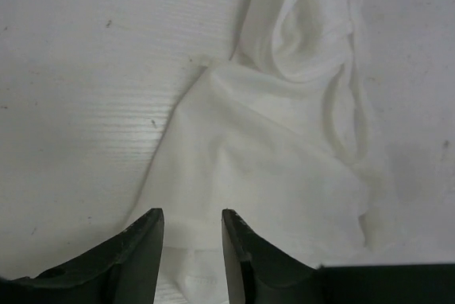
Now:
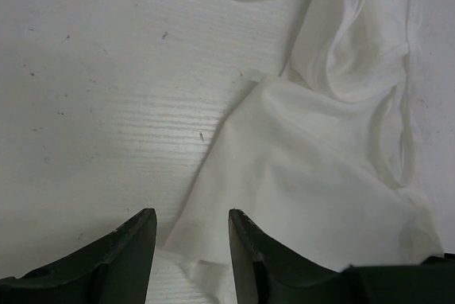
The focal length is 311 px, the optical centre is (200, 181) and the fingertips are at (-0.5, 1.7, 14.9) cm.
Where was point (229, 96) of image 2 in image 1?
[179, 82]
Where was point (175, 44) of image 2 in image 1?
[121, 32]
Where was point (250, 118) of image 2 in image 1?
[201, 102]
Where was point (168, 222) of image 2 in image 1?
[125, 211]
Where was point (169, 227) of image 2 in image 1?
[126, 215]
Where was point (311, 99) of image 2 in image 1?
[261, 81]
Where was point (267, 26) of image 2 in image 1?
[214, 11]
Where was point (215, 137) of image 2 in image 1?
[168, 123]
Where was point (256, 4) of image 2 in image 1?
out of view
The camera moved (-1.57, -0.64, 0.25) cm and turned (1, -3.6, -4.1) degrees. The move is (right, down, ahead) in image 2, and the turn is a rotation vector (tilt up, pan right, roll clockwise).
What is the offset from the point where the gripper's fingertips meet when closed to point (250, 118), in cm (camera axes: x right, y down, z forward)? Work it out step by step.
Same point in image 1: (201, 102)
Lens distortion: small
Corrected for the turn = (201, 102) rotated by (-1, 3.6, 4.1) degrees = (226, 109)
Disparity in x = 226 − 250 = -24 px
Pixels from centre = 226 − 200 = 26 px
Depth = (focal length × move right − pixels from centre × move ahead) / disparity = (311 × (-1.57) − 26 × 0.25) / (-24) = (-488.27 − 6.5) / (-24) = -494.77 / (-24) = 20.6 cm
Right of the camera = (x − centre x) × depth / focal length = (250 − 200) × 20.6 / 311 = 3.3 cm
Down from the camera = (y − centre y) × depth / focal length = (118 − 181) × 20.6 / 311 = -4.2 cm
Offset = (right, down, depth) − fingertips = (3.3, -4.2, 20.6) − (-0.5, 1.7, 14.9) = (3.8, -5.9, 5.7) cm
Between the fingers? no
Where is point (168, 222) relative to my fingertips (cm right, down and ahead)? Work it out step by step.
Same point in image 1: (125, 211)
Lens distortion: small
Corrected for the turn = (125, 211) rotated by (-1, 3.6, 4.1) degrees = (143, 211)
Disparity in x = 143 − 168 = -25 px
Pixels from centre = 143 − 200 = -57 px
Depth = (focal length × move right − pixels from centre × move ahead) / disparity = (311 × (-1.57) − (-57) × 0.25) / (-25) = (-488.27 − (-14.25)) / (-25) = -474.02 / (-25) = 19.0 cm
Right of the camera = (x − centre x) × depth / focal length = (168 − 200) × 19.0 / 311 = -2.0 cm
Down from the camera = (y − centre y) × depth / focal length = (222 − 181) × 19.0 / 311 = 2.5 cm
Offset = (right, down, depth) − fingertips = (-2.0, 2.5, 19.0) − (-0.5, 1.7, 14.9) = (-1.5, 0.8, 4.1) cm
Between the fingers? no
